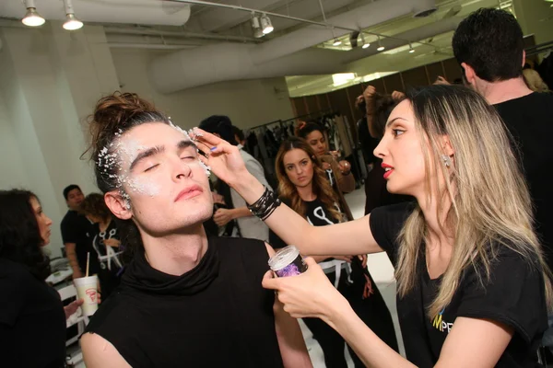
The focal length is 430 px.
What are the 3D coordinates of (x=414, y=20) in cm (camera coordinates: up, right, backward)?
(451, 380, -1183)

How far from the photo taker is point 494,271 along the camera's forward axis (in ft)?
3.63

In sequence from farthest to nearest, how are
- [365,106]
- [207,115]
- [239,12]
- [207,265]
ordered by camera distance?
[207,115], [239,12], [365,106], [207,265]

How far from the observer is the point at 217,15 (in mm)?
7441

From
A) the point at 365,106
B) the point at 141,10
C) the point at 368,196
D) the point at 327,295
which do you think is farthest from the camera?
the point at 141,10

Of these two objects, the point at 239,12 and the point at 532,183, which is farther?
the point at 239,12

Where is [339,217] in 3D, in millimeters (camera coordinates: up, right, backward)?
(-203, 381, -2590)

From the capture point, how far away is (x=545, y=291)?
114cm

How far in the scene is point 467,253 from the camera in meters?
1.19

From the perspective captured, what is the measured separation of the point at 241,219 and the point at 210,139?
1530mm

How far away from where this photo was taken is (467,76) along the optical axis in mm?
1857

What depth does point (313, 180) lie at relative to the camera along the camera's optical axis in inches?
107

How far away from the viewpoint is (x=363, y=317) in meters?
2.37

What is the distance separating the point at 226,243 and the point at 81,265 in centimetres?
316

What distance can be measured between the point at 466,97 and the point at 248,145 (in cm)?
689

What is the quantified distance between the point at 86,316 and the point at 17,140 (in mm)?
3631

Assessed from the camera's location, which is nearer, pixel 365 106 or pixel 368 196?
pixel 368 196

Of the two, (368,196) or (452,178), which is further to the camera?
(368,196)

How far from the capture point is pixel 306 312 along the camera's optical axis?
1.21 metres

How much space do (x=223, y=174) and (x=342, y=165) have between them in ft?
5.92

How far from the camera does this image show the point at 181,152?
148cm

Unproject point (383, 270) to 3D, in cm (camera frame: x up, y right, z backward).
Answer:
(-92, 115, -459)

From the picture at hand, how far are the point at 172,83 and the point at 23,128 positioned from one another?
2568 millimetres
